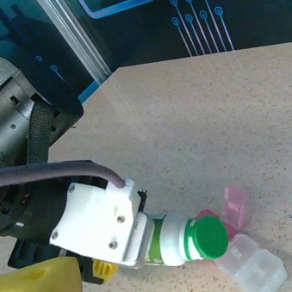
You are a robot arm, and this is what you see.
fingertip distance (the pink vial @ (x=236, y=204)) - 29cm
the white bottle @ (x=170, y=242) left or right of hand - Left
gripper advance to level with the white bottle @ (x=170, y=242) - 14cm
